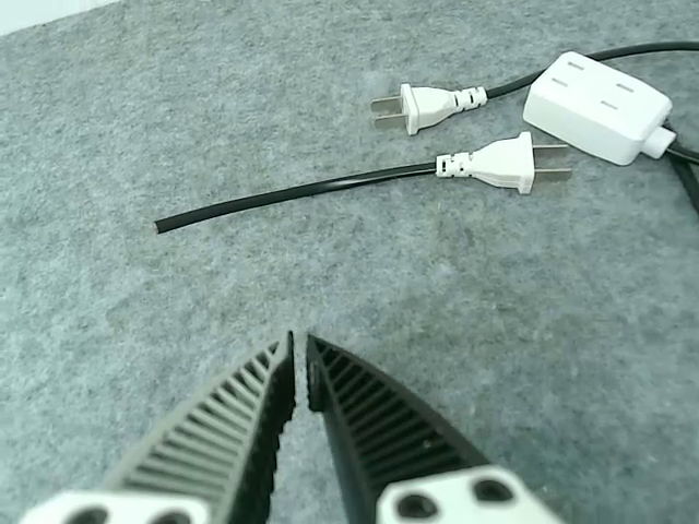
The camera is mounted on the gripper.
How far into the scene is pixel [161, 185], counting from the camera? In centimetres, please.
About 24.6 cm from the camera.
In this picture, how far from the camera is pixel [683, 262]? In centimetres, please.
Looks like 17.6 cm.
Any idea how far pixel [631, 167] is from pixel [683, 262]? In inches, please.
Best guess: 1.8 in.
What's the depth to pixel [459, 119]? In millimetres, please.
It's roughly 231 mm from the lens.
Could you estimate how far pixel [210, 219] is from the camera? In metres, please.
Somewhere near 0.229 m.
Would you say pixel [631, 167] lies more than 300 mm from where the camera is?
No.
